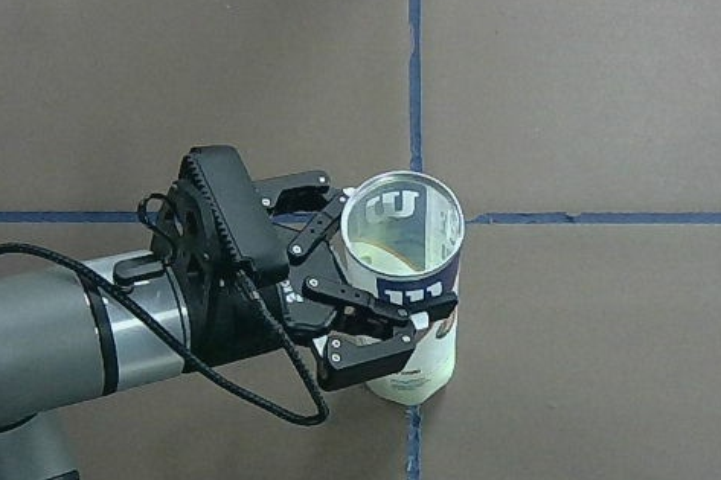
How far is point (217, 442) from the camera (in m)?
0.825
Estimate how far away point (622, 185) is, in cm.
90.7
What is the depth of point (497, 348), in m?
0.857
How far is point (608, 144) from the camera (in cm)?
92.7
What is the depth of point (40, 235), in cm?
88.9
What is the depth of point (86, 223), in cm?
89.3
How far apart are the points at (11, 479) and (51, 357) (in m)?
0.114
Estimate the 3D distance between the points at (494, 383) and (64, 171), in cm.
40.8
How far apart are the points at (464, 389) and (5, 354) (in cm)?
39.6
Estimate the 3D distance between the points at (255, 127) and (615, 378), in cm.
37.8
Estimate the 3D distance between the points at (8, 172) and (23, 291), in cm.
40.2
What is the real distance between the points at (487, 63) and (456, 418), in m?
0.333
